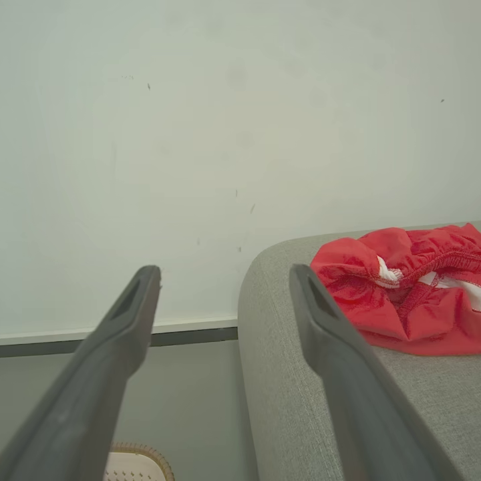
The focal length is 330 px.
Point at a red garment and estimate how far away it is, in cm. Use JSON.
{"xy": [436, 292], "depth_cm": 31.9}
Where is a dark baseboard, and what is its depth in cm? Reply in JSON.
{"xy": [207, 335], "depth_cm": 81.5}
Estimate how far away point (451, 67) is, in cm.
58.6
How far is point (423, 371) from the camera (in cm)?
28.1
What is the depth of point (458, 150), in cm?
65.1
